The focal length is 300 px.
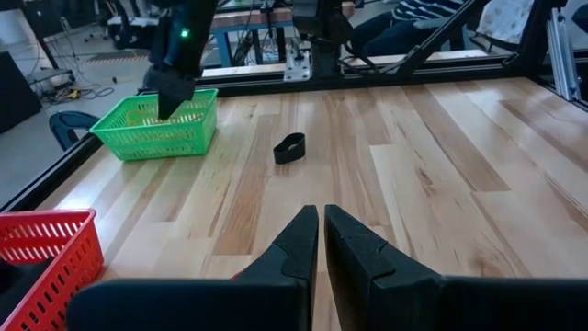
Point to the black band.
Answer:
(289, 146)

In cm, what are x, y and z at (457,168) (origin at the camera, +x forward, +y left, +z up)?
(34.4, -18.8, -0.1)

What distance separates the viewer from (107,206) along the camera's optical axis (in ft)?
1.127

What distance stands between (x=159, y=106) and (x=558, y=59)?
0.620m

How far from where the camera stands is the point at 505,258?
0.245 metres

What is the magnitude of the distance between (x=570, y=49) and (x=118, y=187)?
69.5 cm

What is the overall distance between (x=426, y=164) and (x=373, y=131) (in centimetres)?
9.6

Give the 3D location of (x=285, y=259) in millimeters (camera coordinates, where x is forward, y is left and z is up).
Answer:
(65, 2, -20)

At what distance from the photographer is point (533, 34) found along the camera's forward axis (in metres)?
0.496

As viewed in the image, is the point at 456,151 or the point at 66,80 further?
the point at 66,80

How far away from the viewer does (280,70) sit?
64.0cm

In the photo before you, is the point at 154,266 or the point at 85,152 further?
the point at 85,152

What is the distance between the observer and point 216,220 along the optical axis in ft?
1.022

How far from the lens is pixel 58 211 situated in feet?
0.842

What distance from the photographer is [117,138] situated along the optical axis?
1.268 feet

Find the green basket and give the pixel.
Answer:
(157, 124)

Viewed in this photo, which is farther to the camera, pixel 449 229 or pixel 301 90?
pixel 301 90

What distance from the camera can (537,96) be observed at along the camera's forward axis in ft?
1.546

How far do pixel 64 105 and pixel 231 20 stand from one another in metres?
2.688
